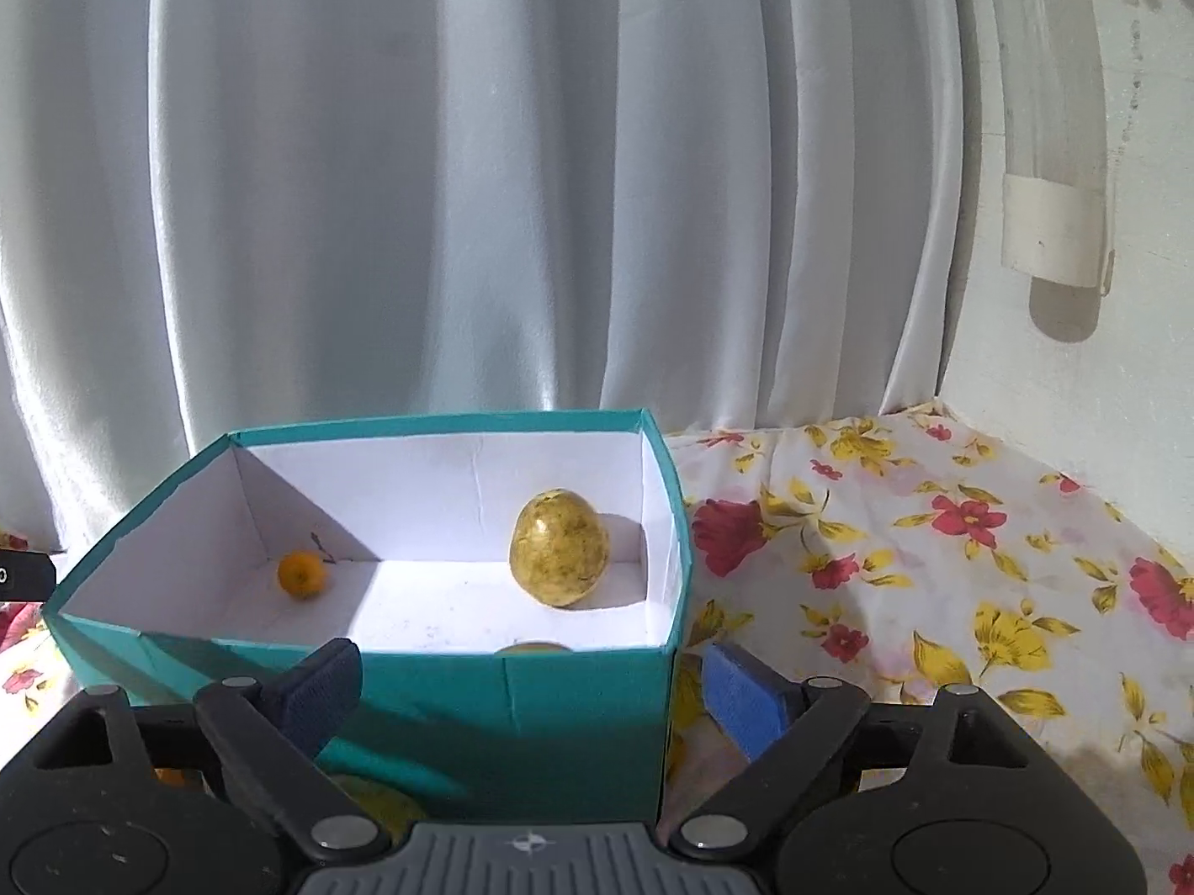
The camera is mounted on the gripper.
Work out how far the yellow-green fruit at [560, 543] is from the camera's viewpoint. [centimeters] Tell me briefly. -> Close to 33.5 centimetres.
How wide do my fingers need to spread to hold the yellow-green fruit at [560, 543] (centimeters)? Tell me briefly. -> Looks like 5.6 centimetres.
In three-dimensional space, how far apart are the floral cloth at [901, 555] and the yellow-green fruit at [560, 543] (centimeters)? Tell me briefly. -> Approximately 24.2 centimetres.
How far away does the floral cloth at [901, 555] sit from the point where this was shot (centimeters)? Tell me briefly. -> The camera is 37.5 centimetres from the floral cloth at [901, 555].
